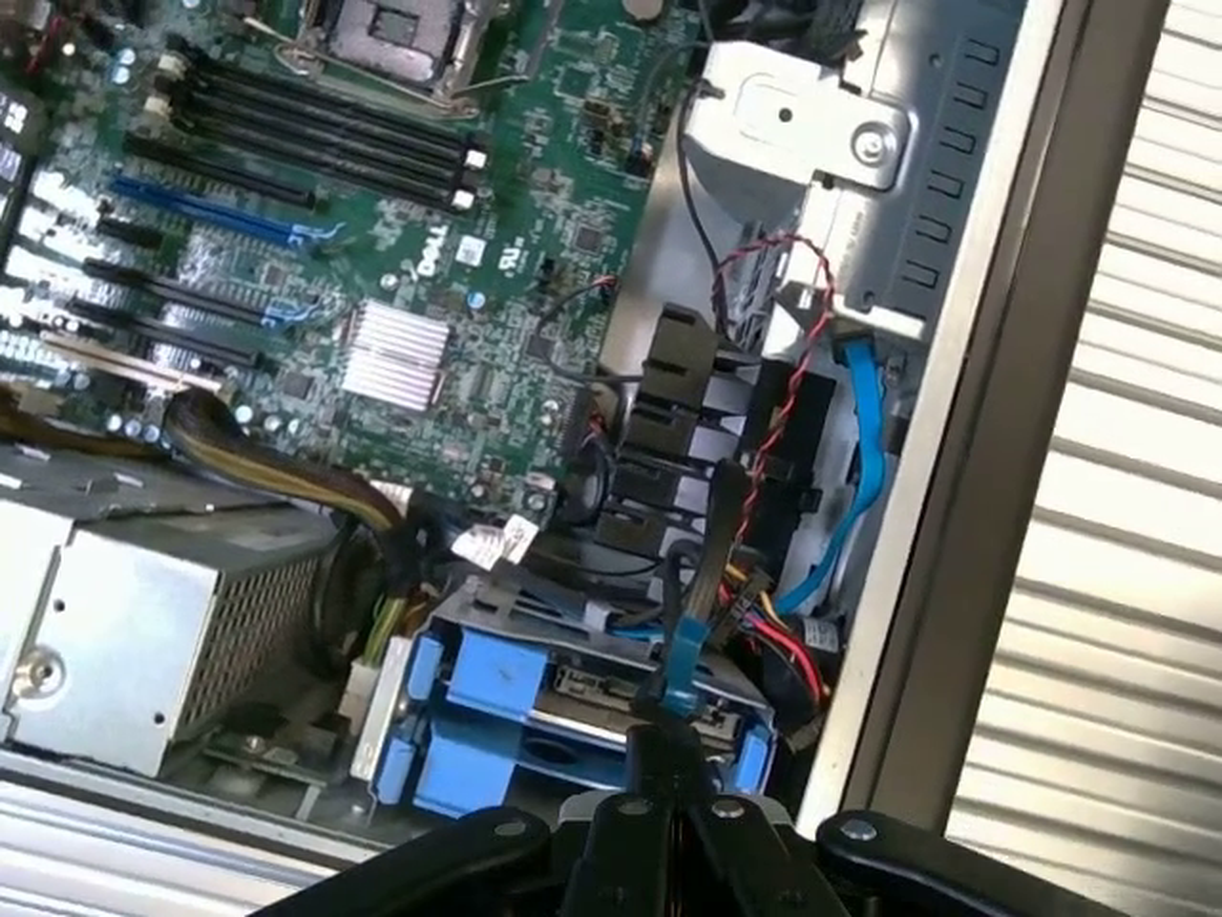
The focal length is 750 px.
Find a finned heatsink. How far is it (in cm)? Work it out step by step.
Location: (398, 356)
Edges: (381, 399), (405, 311)
Size in the image = √((405 - 381)² + (399 - 311)²) = 91 px
True size ≈ 4.4 cm
Depth = focal length × true size / size in the image = 750 × 4.4 / 91 = 36.3 cm
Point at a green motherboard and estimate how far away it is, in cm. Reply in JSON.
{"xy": [535, 287], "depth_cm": 36.8}
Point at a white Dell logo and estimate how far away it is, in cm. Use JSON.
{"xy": [438, 249], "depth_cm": 37.0}
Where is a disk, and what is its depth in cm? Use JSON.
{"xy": [501, 682], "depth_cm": 23.0}
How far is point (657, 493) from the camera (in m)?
0.297
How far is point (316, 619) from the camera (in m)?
0.282
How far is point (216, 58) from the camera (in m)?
0.364
